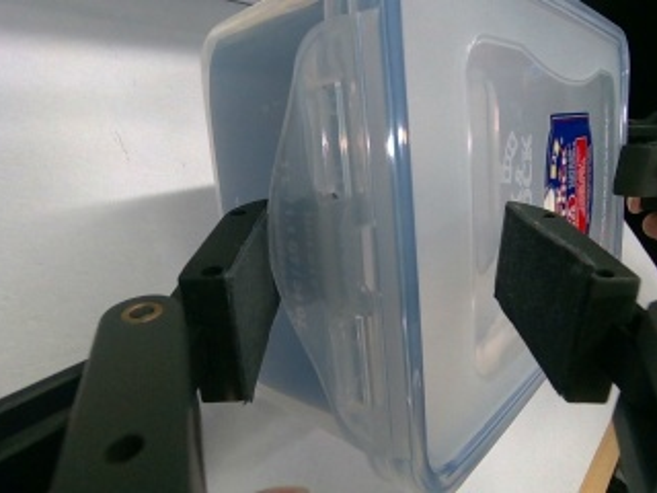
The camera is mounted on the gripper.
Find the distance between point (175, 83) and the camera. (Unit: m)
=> About 0.188 m
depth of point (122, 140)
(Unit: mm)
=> About 160 mm
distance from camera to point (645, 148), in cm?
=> About 18.1 cm
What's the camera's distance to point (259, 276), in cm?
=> About 9.4 cm
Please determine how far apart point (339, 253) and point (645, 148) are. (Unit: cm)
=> About 16.5 cm
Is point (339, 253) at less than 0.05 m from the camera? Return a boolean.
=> False
